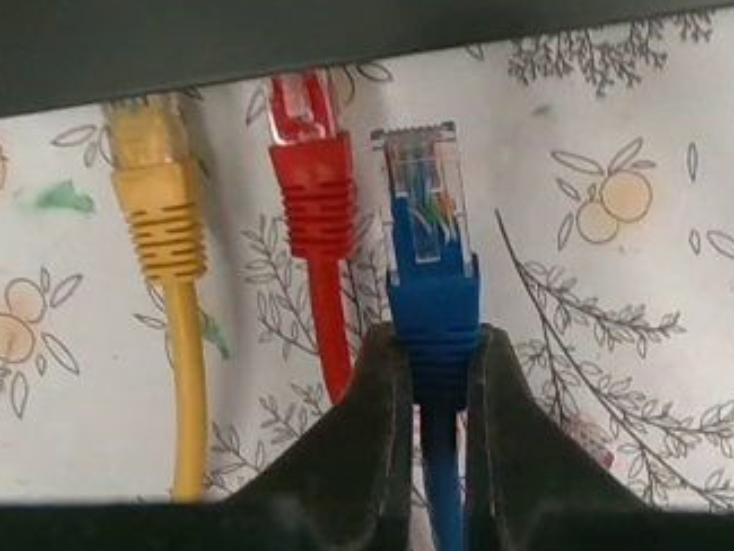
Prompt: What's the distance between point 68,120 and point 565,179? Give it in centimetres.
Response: about 10.1 centimeters

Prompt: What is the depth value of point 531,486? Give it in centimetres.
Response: about 8.3 centimeters

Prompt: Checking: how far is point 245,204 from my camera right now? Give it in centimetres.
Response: about 18.3 centimeters

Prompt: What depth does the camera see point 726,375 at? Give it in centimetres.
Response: about 17.2 centimeters

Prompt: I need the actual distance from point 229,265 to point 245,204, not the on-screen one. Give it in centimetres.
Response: about 1.3 centimeters

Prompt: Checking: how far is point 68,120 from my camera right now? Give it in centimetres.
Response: about 18.6 centimeters

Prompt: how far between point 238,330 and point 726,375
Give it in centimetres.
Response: about 10.0 centimeters

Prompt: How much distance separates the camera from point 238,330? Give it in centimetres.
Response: about 19.0 centimeters

